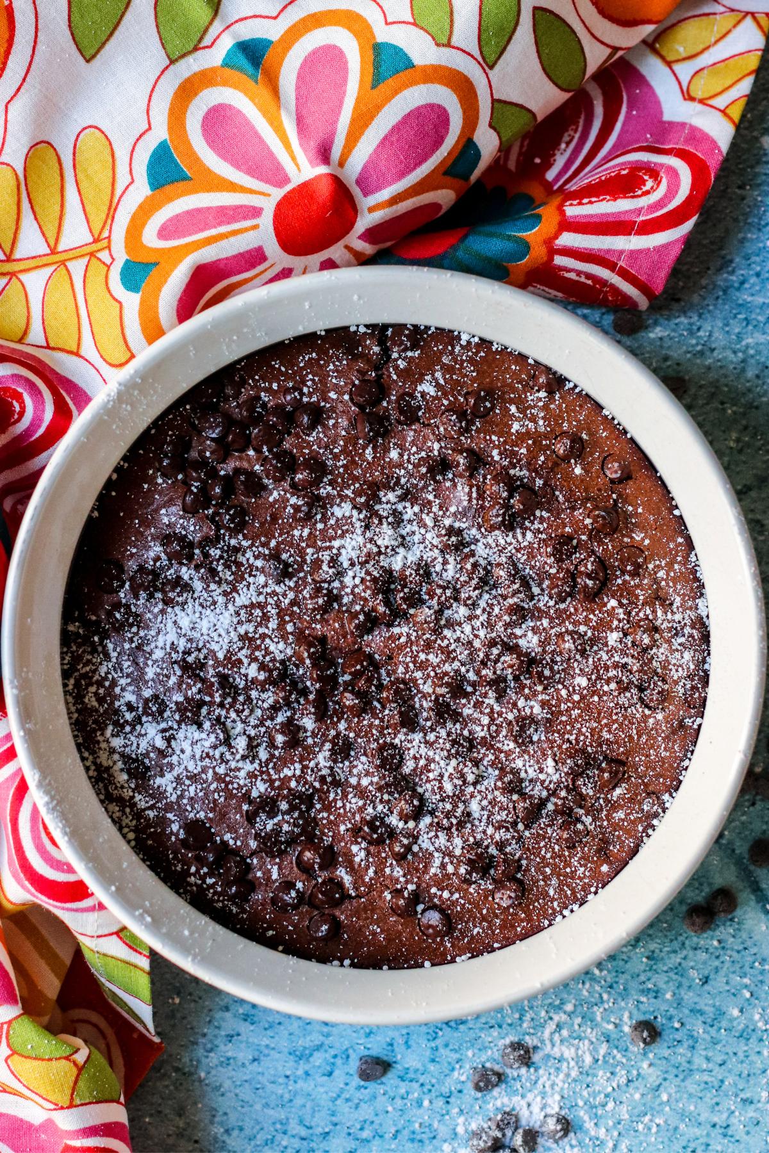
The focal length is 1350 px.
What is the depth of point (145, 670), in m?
0.416
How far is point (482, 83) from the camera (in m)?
0.401
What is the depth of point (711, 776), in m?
0.408
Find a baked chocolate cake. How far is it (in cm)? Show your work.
Location: (385, 645)
Edges: (67, 612), (703, 681)
Size in pixels = sqrt((703 - 67)^2 + (681 - 612)^2) = 640 px
Physical size ≈ 19.5 cm
Distance = focal length * physical size / size in pixels = 1350 * 19.5 / 640 = 41.1 cm
